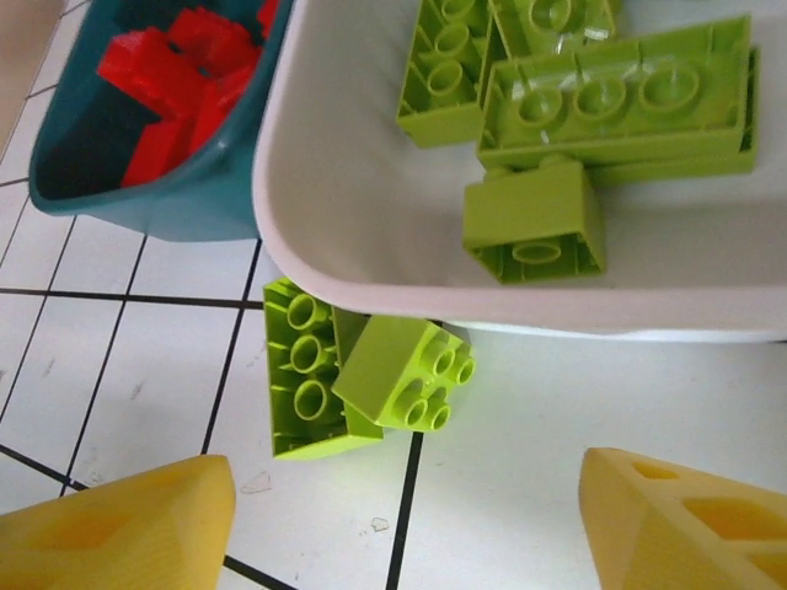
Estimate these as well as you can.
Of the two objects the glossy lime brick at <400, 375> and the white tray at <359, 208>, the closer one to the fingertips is the glossy lime brick.
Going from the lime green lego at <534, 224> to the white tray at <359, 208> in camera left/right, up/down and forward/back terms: 5cm to the left, 1cm up and 4cm forward.
